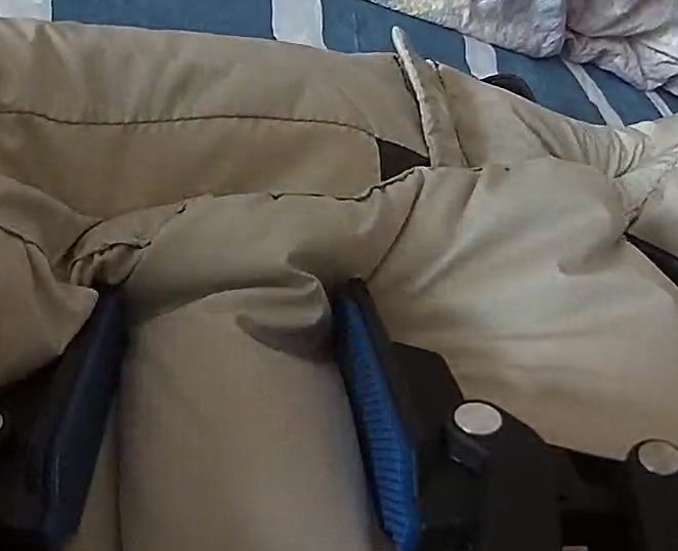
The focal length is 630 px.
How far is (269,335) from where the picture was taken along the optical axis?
112mm

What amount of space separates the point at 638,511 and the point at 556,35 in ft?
1.289

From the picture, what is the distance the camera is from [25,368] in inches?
3.59

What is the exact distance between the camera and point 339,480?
0.320ft

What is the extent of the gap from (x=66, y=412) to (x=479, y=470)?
5.6cm

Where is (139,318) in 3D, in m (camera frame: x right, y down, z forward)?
(-0.037, 0.009, 0.115)

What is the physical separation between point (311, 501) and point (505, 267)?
0.070 metres

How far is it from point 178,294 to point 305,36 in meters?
0.208

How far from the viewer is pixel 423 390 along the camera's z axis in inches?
3.68

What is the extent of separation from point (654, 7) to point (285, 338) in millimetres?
455

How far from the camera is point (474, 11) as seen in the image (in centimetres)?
34.8

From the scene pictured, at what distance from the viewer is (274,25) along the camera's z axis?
27.7cm

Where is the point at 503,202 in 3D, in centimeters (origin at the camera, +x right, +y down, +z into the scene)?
(3.8, -1.6, 14.1)

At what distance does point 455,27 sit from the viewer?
0.350 metres

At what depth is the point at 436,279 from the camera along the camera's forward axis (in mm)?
132

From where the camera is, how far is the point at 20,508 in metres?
0.066

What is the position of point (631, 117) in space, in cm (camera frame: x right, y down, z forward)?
(23.4, -11.1, 44.8)

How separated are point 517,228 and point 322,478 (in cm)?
7.4
